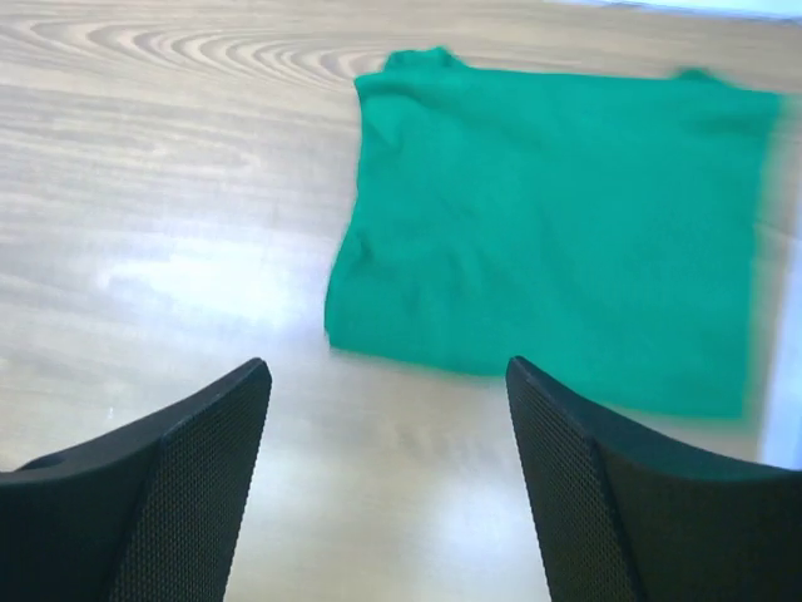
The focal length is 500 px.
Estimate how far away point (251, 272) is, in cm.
32.6
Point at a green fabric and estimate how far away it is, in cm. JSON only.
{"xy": [558, 220], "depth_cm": 29.8}
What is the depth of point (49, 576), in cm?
6.2
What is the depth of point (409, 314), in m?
0.290
